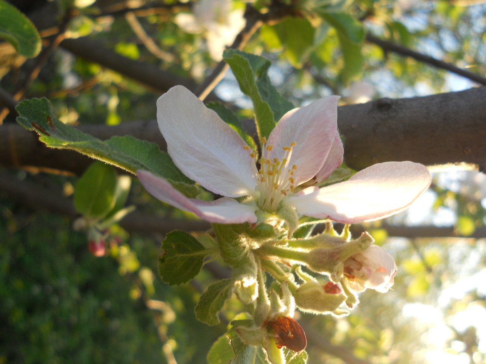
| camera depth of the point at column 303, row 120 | 10 cm |
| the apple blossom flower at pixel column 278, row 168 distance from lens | 10 cm |
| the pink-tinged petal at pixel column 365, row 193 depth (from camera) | 9 cm |
